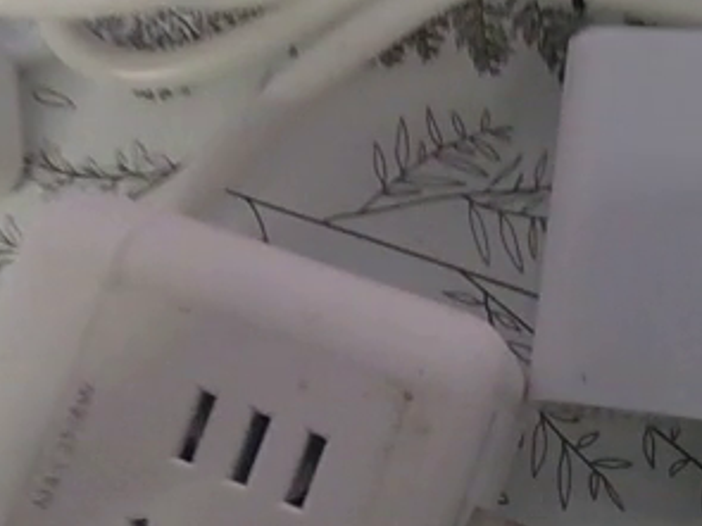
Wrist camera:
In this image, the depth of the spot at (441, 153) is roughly seventeen centimetres.
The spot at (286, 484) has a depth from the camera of ten centimetres.
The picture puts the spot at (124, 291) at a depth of eleven centimetres.
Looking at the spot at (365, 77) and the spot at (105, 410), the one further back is the spot at (365, 77).
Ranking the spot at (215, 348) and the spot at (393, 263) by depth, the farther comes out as the spot at (393, 263).
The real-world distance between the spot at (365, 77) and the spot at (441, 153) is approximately two centimetres.
